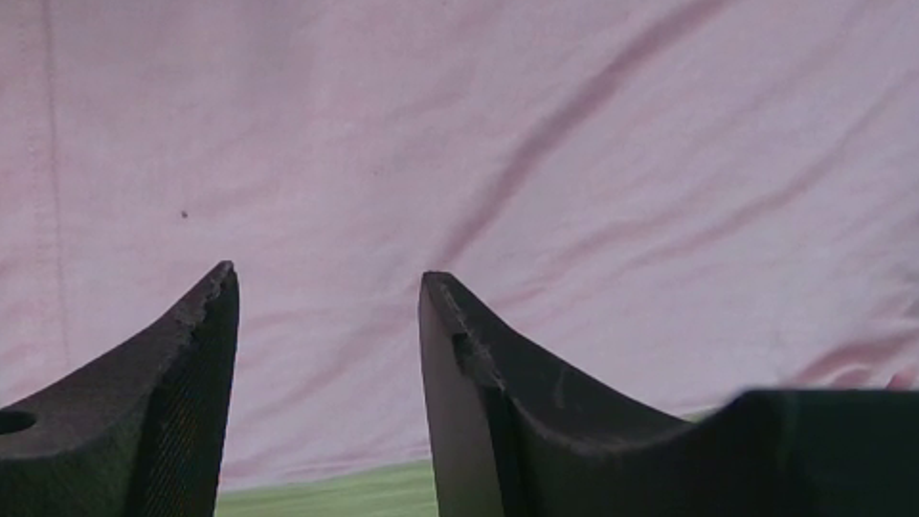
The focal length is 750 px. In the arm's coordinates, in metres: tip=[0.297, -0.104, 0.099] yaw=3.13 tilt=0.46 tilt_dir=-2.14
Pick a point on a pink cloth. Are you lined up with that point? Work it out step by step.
Pink cloth: pixel (571, 16)
Going straight down, the gripper lands at: (261, 114)
Offset right in the image ≈ 0.098 m
Offset up in the image ≈ 0.023 m
Image right, in the arm's axes = (cos(yaw), sin(yaw)) = (cos(3.13), sin(3.13)) = (-1.000, 0.012)
Image up, in the arm's axes = (-sin(yaw), cos(yaw)) = (-0.012, -1.000)
Move = offset right × image right + offset up × image up = 0.098 × (-1.000, 0.012) + 0.023 × (-0.012, -1.000) = (-0.098, -0.022) m
New position = tip + move = (0.297, -0.104) + (-0.098, -0.022) = (0.199, -0.126) m
Distance to move = √((-0.098)² + (-0.022)²) = 0.100 m
Lined up (within 0.02 m)? 0.100 ≥ 0.02, so no
